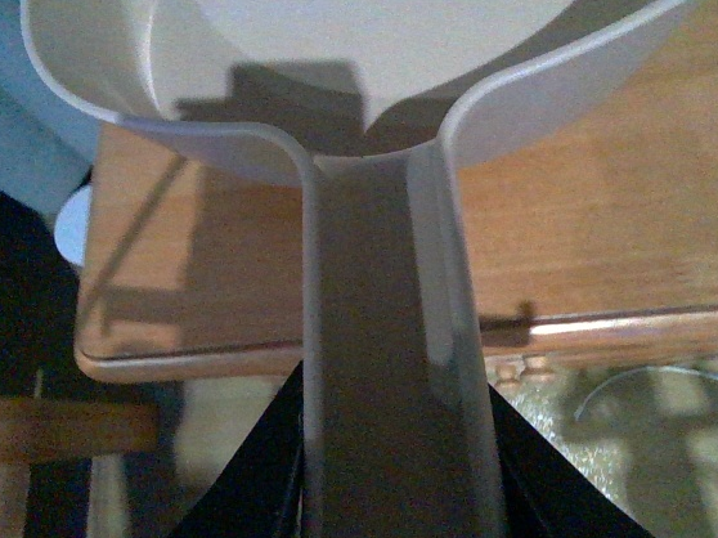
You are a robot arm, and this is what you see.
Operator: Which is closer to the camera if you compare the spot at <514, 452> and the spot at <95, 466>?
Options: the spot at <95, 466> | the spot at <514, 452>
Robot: the spot at <514, 452>
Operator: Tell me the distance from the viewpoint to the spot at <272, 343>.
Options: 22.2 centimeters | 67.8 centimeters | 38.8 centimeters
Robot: 22.2 centimeters
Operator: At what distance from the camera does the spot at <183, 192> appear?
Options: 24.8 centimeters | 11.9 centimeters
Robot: 24.8 centimeters
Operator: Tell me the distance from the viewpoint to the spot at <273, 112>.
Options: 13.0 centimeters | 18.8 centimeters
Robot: 18.8 centimeters
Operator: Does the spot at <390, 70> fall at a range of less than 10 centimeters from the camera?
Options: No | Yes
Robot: No
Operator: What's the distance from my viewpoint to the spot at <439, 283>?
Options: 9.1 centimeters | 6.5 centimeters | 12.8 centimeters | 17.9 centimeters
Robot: 9.1 centimeters
